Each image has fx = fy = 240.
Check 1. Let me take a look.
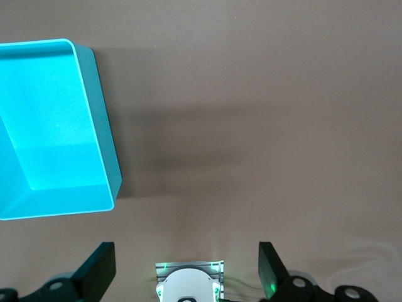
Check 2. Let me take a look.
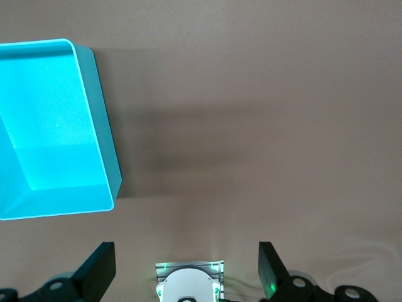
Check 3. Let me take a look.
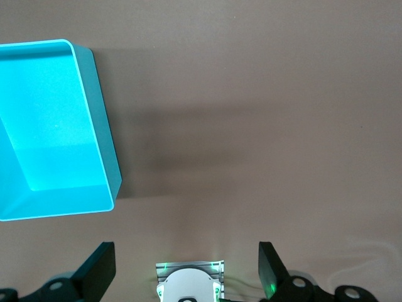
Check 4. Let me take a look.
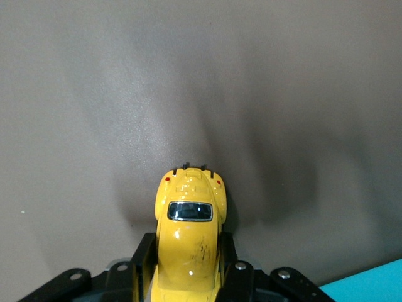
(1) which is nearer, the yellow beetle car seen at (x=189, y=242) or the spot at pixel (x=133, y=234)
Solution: yellow beetle car seen at (x=189, y=242)
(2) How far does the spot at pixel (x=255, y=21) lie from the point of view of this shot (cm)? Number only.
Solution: 15.1
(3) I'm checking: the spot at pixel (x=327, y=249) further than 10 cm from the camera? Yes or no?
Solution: yes
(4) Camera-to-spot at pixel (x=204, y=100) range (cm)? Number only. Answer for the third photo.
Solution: 51.9
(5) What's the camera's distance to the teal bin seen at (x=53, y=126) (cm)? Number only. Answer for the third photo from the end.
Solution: 52.5
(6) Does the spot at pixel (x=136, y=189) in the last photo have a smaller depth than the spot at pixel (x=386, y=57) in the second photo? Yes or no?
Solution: yes
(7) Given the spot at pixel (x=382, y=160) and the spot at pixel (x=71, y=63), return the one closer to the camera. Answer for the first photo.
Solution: spot at pixel (x=71, y=63)
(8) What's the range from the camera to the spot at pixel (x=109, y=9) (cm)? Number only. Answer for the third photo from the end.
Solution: 44.7
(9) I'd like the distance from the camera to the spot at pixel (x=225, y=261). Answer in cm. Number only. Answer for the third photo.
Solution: 70.2
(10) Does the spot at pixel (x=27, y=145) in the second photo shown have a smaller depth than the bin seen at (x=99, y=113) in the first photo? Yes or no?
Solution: no
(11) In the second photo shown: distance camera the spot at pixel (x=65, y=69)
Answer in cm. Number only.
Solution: 48.2
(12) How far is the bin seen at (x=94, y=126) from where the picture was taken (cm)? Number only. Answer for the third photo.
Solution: 42.1
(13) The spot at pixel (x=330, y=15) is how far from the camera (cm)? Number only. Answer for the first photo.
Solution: 46.7
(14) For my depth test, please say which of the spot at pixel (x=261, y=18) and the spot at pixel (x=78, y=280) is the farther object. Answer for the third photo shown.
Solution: spot at pixel (x=261, y=18)
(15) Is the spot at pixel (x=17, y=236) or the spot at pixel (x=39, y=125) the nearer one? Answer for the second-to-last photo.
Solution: spot at pixel (x=39, y=125)
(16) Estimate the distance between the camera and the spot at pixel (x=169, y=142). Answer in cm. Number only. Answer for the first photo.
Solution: 55.3
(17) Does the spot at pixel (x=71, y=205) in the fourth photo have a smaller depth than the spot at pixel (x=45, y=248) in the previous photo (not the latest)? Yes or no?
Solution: yes
